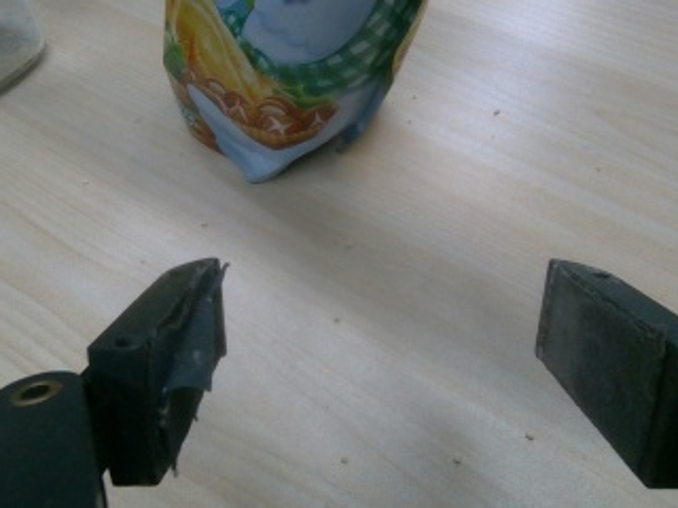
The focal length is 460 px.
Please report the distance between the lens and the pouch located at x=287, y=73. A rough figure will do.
0.13 metres
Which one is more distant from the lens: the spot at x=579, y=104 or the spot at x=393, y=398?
The spot at x=579, y=104
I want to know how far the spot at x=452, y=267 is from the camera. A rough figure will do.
0.15 metres
